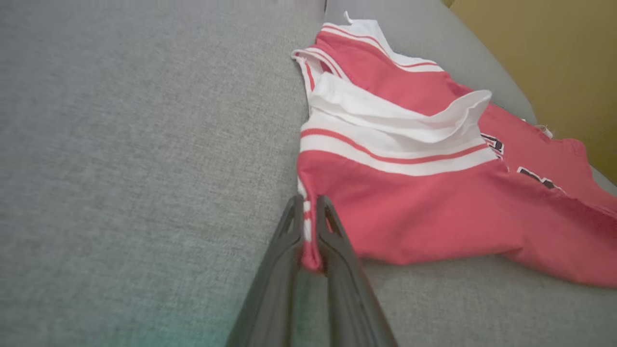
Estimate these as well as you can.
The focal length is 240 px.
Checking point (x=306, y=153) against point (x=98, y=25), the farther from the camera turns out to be point (x=98, y=25).
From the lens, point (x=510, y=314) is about 0.127 m away.
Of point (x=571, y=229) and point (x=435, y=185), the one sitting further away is point (x=571, y=229).
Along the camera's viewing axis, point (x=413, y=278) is 0.118 m out.
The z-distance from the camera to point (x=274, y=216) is 0.109 m.
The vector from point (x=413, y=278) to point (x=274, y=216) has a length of 0.077 m.
